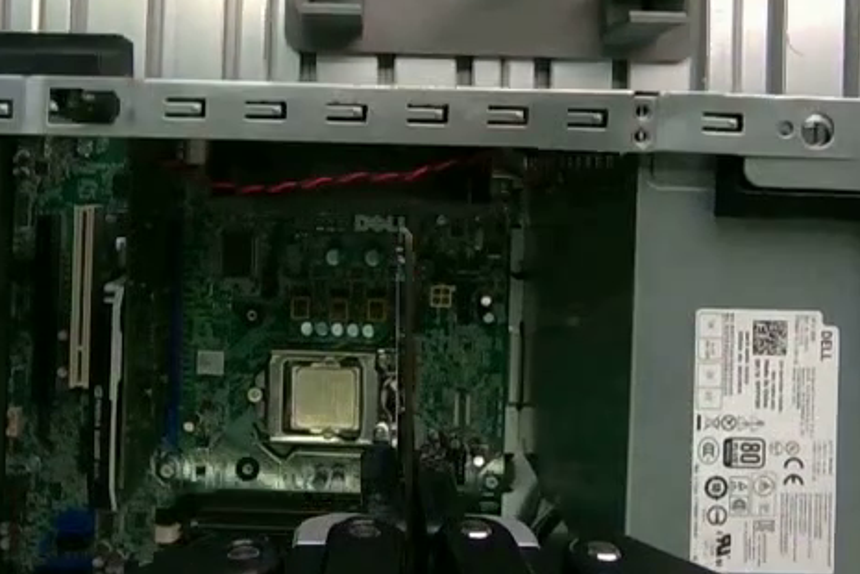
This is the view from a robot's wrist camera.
- the white sticker depth (from camera): 0.213 meters
- power supply in frame: True
